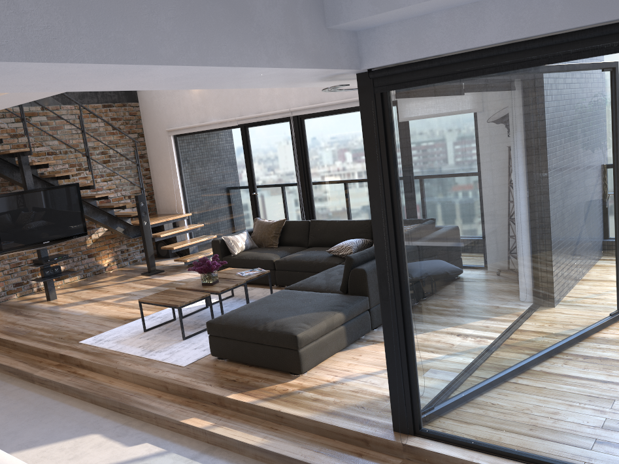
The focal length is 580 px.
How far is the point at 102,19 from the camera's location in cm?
178

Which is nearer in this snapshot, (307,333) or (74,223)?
(307,333)

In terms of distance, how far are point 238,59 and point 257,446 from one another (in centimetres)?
243

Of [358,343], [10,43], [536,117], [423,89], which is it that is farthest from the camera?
[358,343]

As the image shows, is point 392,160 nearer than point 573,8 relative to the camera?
No

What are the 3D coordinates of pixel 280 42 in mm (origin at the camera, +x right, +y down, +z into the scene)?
(-120, -787, 2421)

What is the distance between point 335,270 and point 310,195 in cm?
236

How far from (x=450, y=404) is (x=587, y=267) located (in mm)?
1085

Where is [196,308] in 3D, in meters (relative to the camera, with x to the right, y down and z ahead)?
(-1.28, 0.87, 6.53)

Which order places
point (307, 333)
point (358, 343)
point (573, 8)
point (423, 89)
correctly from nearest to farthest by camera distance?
point (573, 8) < point (423, 89) < point (307, 333) < point (358, 343)

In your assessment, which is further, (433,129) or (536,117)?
(433,129)

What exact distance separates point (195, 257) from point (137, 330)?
275 centimetres

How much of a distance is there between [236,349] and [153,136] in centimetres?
608

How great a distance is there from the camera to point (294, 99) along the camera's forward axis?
7828 millimetres

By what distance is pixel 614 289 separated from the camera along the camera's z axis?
2.54 metres

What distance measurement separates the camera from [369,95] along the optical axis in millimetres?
3043

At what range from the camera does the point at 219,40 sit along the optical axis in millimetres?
2151

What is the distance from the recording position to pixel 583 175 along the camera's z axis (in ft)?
8.28

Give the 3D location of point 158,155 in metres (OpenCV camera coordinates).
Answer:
(-2.55, -1.29, 9.82)

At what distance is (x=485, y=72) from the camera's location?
8.50 ft

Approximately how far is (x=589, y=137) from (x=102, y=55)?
6.44ft

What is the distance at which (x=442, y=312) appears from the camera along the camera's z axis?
10.1 ft

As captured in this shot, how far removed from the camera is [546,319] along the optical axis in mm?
2750
